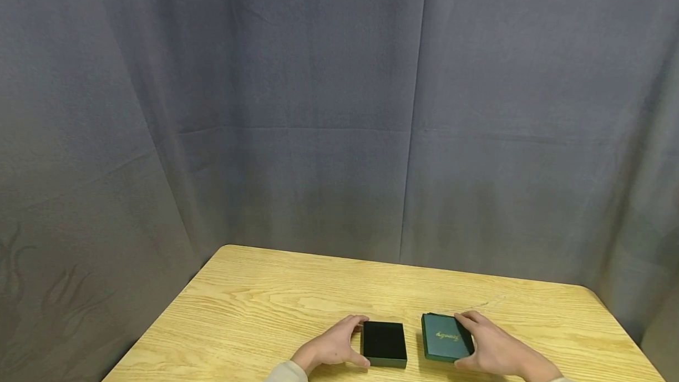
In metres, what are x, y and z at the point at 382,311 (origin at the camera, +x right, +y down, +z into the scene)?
(0.097, 0.299, 0.622)

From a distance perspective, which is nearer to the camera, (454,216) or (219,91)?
(219,91)

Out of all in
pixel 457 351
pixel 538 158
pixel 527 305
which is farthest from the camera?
pixel 527 305

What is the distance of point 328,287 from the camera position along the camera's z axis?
2.222 ft

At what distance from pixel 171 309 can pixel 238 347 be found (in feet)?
0.648

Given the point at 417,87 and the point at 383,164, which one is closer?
the point at 417,87

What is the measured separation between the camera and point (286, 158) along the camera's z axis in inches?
25.86

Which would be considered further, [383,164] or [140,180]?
[383,164]

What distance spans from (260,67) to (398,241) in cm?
54.5

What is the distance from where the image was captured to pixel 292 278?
706 millimetres

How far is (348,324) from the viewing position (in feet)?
1.691

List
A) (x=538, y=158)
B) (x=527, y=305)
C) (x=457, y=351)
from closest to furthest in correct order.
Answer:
(x=457, y=351) < (x=538, y=158) < (x=527, y=305)

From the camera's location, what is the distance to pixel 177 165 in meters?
0.610

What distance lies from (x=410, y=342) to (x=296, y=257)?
1.215 feet

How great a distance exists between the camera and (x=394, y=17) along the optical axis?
0.490m

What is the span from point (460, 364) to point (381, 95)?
54.9 centimetres

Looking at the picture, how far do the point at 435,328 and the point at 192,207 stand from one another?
2.011ft

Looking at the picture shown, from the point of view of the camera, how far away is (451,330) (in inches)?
20.11

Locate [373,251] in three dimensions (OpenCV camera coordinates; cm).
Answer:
(9.2, 18.2, 74.9)

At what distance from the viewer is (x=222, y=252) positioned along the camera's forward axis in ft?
2.582

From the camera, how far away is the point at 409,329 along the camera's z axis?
581 millimetres

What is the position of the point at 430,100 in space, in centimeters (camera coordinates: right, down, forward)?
(17.9, -19.7, 54.7)

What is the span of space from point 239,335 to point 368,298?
0.946 feet
